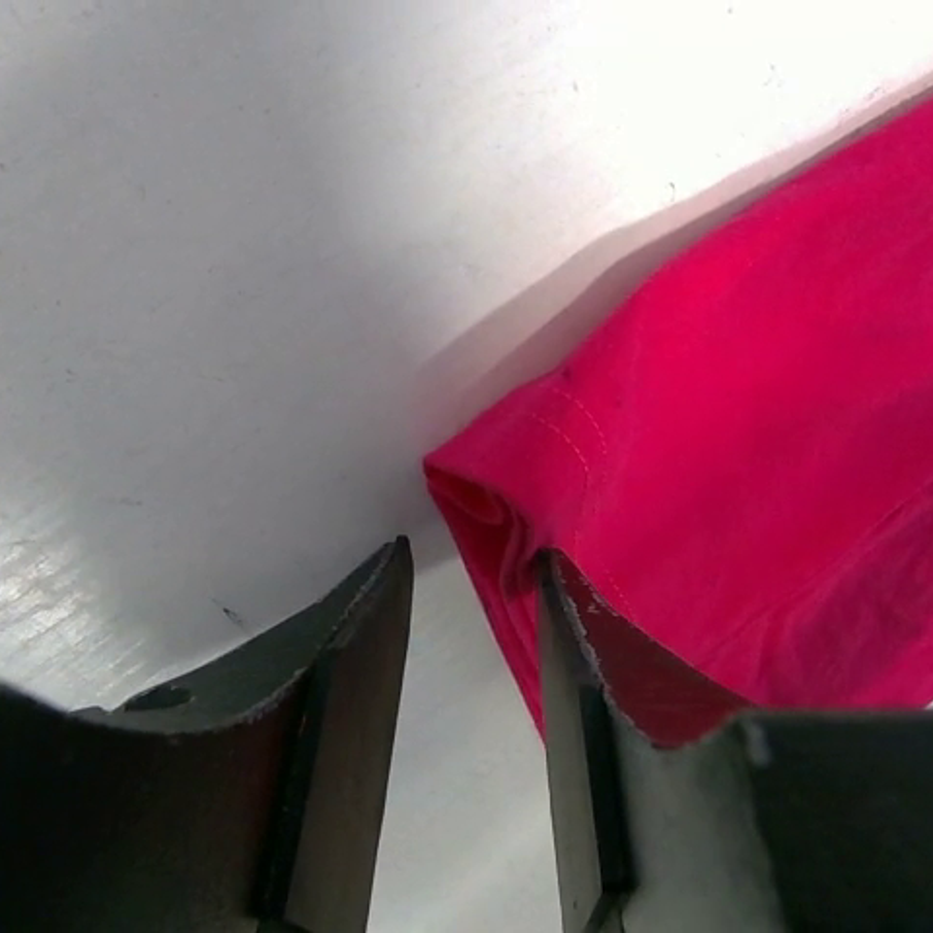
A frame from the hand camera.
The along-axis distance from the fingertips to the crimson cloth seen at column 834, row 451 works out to 0.049 metres.
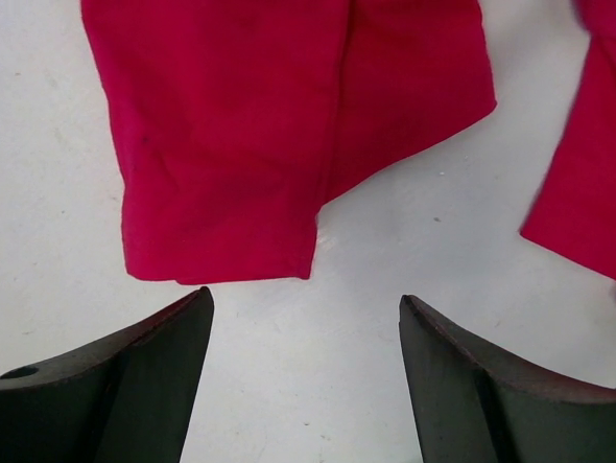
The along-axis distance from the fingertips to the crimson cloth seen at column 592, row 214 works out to 0.070 metres.
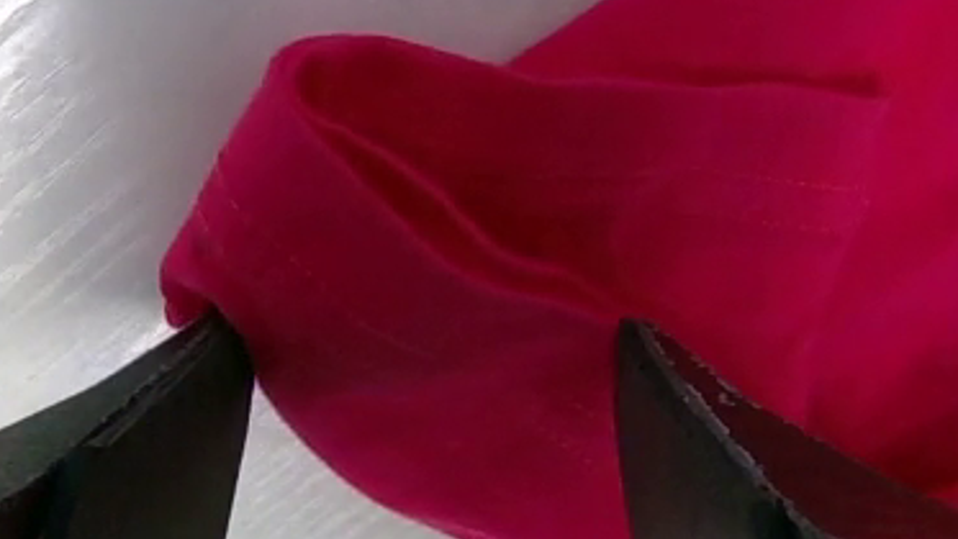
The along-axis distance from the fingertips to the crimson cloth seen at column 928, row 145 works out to 0.031 metres.
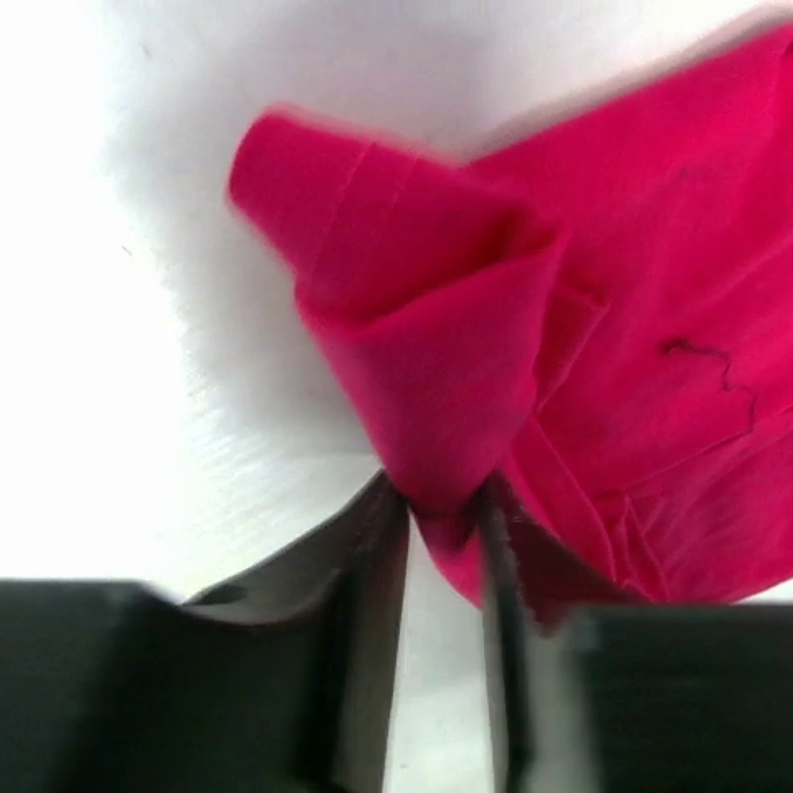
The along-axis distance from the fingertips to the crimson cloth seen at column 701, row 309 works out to 0.037 metres.
